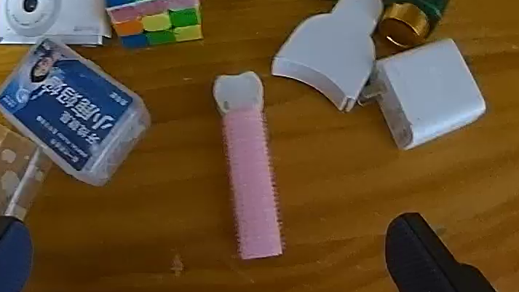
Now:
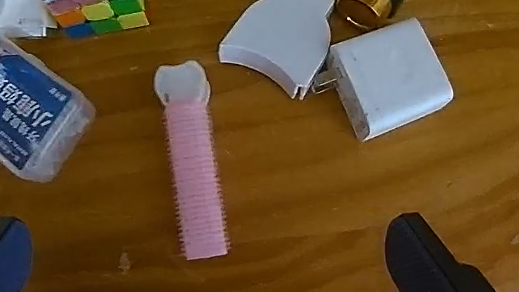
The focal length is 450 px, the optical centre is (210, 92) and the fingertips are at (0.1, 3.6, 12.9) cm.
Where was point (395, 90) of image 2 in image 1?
[435, 103]
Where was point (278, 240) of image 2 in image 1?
[326, 243]
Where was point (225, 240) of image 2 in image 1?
[280, 241]
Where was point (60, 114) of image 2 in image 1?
[121, 118]
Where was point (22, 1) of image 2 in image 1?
[78, 9]
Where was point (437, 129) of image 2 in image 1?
[468, 141]
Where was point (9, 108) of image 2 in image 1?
[68, 110]
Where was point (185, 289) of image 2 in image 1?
[234, 290]
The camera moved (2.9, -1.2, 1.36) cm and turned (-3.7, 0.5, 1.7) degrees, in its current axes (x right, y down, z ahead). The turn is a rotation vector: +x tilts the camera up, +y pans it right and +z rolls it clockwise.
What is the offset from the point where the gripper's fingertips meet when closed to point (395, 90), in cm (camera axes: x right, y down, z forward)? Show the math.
Same point in image 1: (435, 103)
Lens distortion: too large to triangulate
Depth ≈ 22.1 cm
Right of the camera ≈ 9.6 cm
Down from the camera ≈ -0.1 cm
From the fingertips = (right, down, depth) − fingertips = (9.6, -0.1, 22.1) − (0.1, 3.6, 12.9) = (9.5, -3.7, 9.2) cm
Is that point where the fingertips would close? no
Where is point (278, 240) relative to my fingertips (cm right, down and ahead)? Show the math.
Same point in image 1: (326, 243)
Lens distortion: too large to triangulate
Depth ≈ 23.2 cm
Right of the camera ≈ 3.6 cm
Down from the camera ≈ 8.0 cm
From the fingertips = (right, down, depth) − fingertips = (3.6, 8.0, 23.2) − (0.1, 3.6, 12.9) = (3.5, 4.4, 10.3) cm
Is that point where the fingertips would close? no
